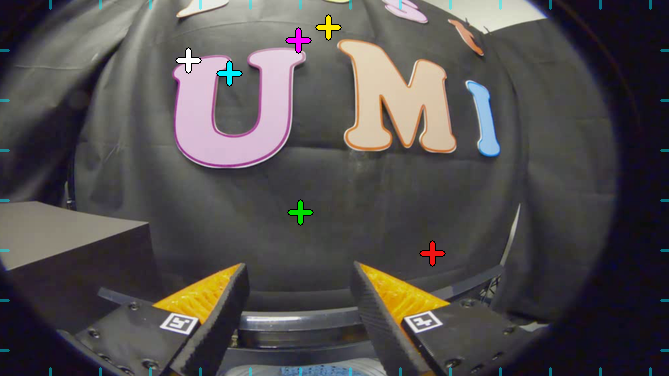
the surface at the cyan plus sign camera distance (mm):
347
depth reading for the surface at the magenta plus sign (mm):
370
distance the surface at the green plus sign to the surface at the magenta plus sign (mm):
433
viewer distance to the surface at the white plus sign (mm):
316
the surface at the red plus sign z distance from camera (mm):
516
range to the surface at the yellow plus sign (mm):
387
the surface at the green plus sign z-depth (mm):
418
